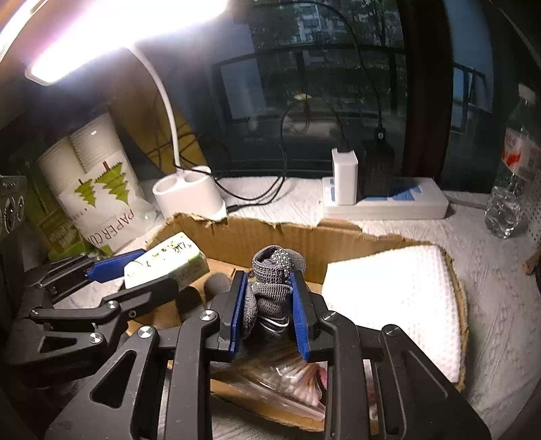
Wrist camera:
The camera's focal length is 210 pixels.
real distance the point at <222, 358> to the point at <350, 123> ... 0.418 metres
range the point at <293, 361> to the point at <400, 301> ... 0.078 metres
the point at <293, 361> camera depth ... 0.100 metres
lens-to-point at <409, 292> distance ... 0.108 metres
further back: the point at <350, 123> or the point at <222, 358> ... the point at <350, 123>
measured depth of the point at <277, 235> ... 0.175 metres
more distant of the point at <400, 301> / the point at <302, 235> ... the point at <302, 235>
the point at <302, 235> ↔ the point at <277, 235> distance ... 0.023 metres
